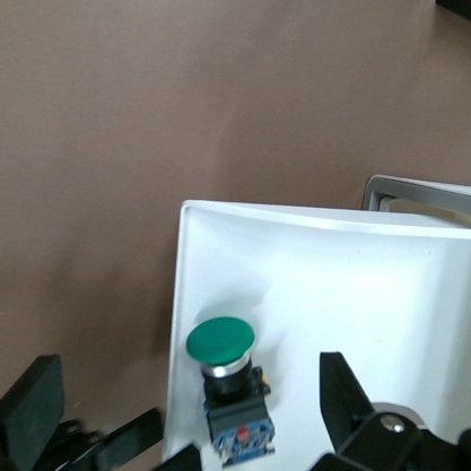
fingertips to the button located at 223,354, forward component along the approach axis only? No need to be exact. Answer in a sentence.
Looking down the gripper's axis, the fingertips are behind the button located at 223,354 by 63 mm.

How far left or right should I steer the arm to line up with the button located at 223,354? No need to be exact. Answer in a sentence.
The off-center distance of the button located at 223,354 from the gripper centerline is 13 mm right.

